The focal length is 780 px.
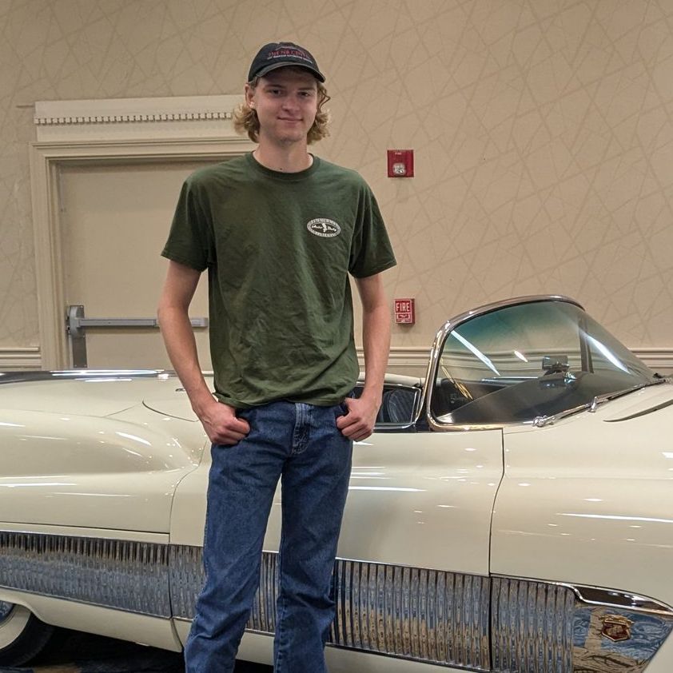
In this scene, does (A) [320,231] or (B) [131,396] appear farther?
(B) [131,396]

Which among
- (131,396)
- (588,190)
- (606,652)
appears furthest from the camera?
(588,190)

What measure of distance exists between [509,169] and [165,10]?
2.25 m

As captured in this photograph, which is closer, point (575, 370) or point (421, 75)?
point (575, 370)

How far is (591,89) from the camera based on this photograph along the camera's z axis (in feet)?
14.2

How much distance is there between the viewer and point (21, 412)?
2.29 m

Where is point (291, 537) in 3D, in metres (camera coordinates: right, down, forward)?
(-0.09, 0.42, 1.62)

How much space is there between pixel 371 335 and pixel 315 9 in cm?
339

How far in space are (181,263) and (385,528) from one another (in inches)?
29.7

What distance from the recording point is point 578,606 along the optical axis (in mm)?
1553

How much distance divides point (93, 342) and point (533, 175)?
288cm

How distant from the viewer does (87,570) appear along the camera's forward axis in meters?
2.06

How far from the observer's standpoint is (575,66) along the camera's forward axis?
433 centimetres

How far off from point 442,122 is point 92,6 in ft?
7.32

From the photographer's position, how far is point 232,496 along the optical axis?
152cm

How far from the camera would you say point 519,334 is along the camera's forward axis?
2197mm

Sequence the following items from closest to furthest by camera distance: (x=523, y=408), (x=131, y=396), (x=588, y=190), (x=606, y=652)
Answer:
(x=606, y=652) < (x=523, y=408) < (x=131, y=396) < (x=588, y=190)

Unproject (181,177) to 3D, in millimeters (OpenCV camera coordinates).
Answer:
(-960, -980, 4789)

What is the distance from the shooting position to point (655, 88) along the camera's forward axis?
4.27 m

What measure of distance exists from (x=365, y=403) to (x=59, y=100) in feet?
12.8

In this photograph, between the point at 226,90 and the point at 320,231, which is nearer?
the point at 320,231

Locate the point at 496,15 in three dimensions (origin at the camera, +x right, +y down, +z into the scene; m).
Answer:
(0.90, -1.81, 4.38)

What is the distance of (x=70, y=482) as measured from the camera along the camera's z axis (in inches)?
83.0
